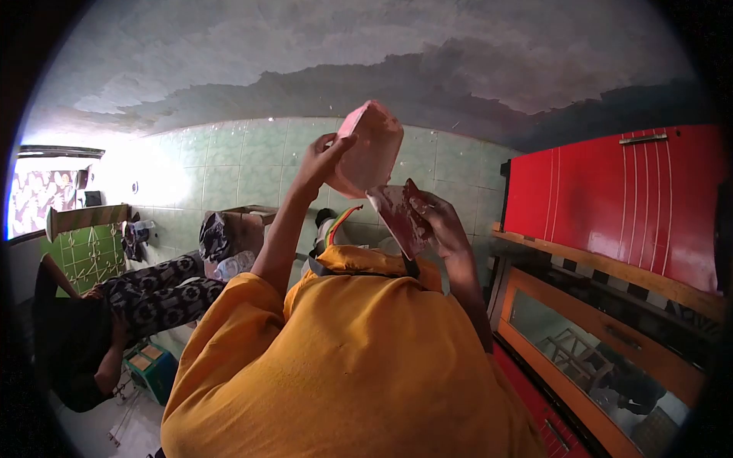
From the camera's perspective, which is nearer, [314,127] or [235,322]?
[235,322]

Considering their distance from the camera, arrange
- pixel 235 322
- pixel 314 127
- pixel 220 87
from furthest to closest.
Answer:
1. pixel 314 127
2. pixel 220 87
3. pixel 235 322

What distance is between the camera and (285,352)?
18.0 cm

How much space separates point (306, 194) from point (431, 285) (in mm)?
305

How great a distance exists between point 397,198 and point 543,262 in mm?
1379

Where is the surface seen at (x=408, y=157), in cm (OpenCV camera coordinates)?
(24.1, -41.0, 129.5)

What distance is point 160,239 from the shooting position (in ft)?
4.241

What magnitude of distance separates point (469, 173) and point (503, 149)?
1.060ft

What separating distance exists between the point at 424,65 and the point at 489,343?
2.683ft

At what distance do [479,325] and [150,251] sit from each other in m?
2.184

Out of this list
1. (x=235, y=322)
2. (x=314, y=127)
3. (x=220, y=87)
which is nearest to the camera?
(x=235, y=322)

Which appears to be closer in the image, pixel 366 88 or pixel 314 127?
pixel 366 88

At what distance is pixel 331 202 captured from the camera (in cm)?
130.5

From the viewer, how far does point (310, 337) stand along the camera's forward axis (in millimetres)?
201

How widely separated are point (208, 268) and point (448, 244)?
91.3 centimetres

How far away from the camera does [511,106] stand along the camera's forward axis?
771 mm

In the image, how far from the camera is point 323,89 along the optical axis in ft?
2.981

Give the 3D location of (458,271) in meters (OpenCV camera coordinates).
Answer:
(0.159, 0.073, 0.384)

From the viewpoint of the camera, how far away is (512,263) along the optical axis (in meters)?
1.192

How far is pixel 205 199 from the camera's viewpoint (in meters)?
1.287

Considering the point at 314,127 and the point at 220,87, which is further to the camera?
the point at 314,127

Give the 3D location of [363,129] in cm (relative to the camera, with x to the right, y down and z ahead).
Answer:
(-0.8, -21.9, 48.9)

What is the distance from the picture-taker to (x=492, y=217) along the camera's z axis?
130.6 cm
